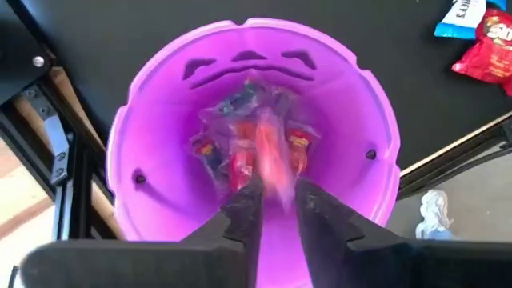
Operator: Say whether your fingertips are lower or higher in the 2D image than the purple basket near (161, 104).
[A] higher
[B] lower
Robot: B
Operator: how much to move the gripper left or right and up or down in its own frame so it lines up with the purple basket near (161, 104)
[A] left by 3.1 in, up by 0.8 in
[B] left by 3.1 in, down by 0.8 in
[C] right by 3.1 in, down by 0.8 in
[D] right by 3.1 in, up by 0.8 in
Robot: A
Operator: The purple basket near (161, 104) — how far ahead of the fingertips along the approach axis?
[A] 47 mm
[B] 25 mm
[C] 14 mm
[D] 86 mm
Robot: D
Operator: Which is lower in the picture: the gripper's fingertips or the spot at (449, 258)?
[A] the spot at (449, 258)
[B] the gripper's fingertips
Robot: A
